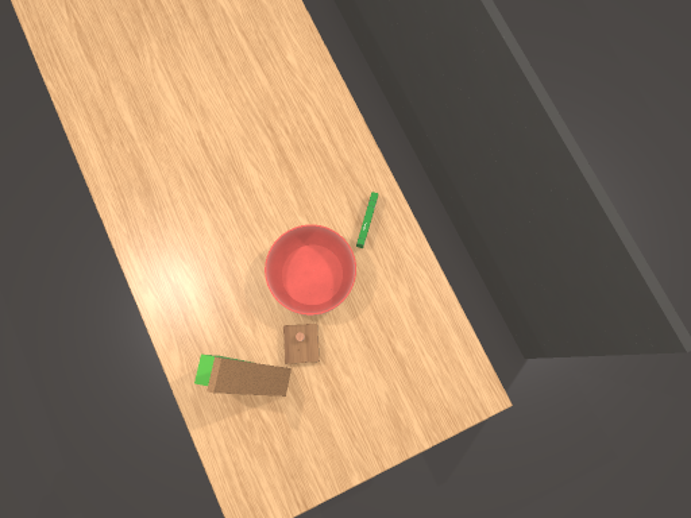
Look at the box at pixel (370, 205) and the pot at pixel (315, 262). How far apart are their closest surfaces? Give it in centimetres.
2.4
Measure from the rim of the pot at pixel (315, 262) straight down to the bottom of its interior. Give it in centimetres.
7.1
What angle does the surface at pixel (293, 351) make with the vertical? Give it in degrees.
90
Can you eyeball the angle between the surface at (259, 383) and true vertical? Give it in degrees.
22
